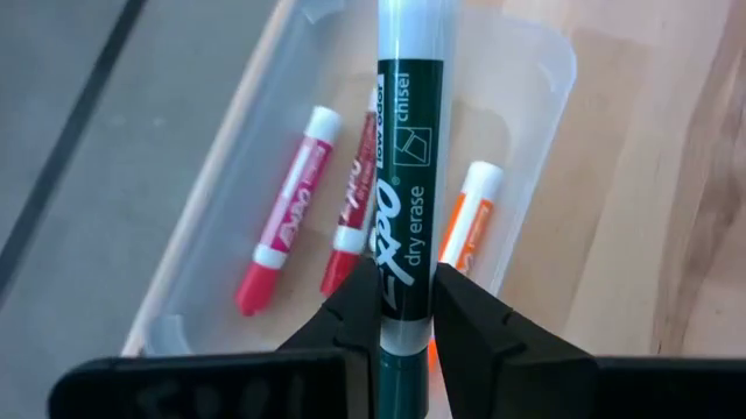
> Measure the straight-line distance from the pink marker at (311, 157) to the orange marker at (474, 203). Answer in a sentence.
The segment joining the pink marker at (311, 157) and the orange marker at (474, 203) has a length of 94 mm.
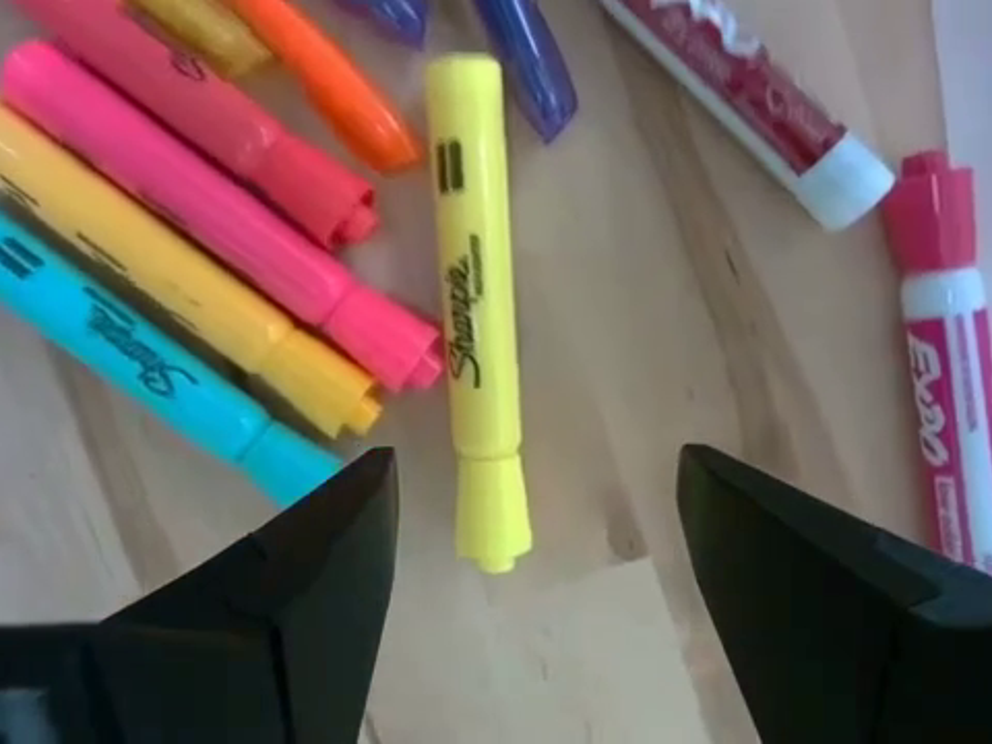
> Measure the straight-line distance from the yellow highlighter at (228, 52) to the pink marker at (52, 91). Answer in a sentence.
The segment joining the yellow highlighter at (228, 52) and the pink marker at (52, 91) has a length of 40 mm.
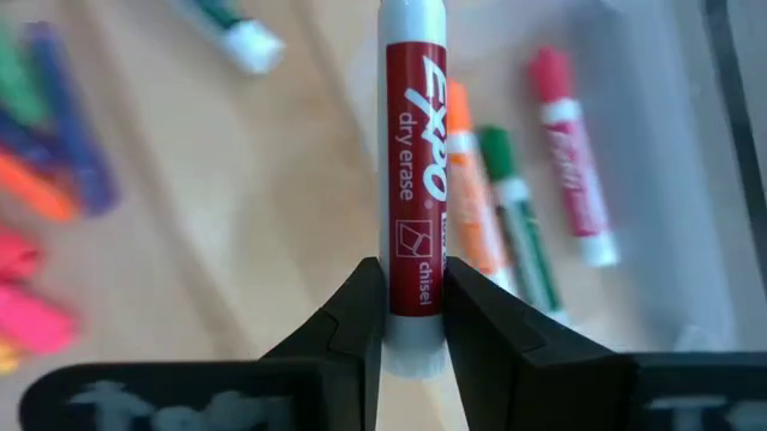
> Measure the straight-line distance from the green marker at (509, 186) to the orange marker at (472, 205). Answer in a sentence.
The segment joining the green marker at (509, 186) and the orange marker at (472, 205) has a length of 23 mm.
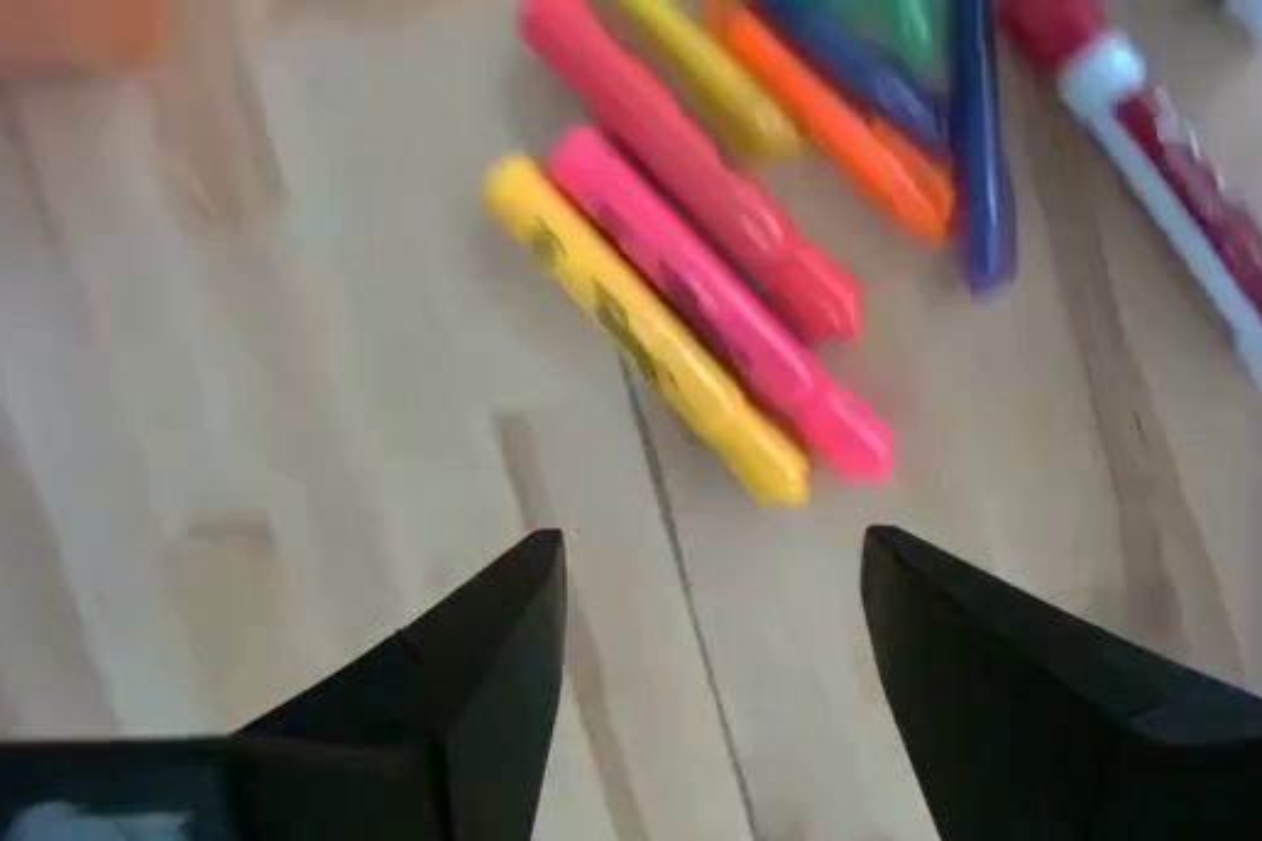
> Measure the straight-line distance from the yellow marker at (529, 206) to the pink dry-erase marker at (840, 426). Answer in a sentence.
The segment joining the yellow marker at (529, 206) and the pink dry-erase marker at (840, 426) has a length of 102 mm.
